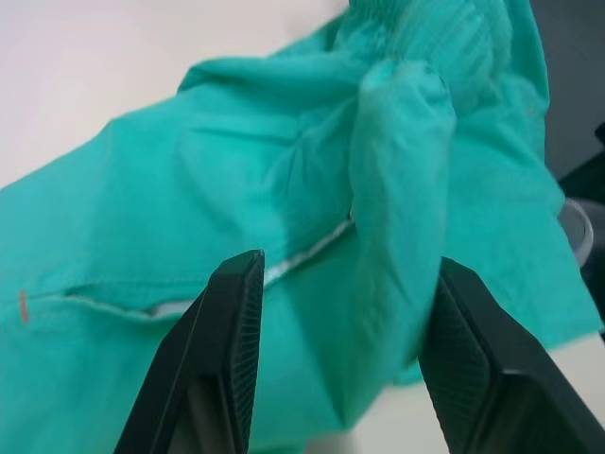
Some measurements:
The spot at pixel <281, 182> has a depth from the camera of 0.153 metres.
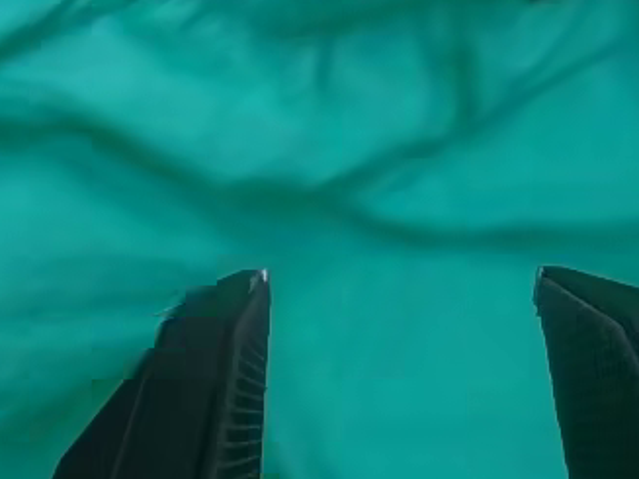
The spot at pixel <340, 217> has a depth from the camera of 0.240 metres.
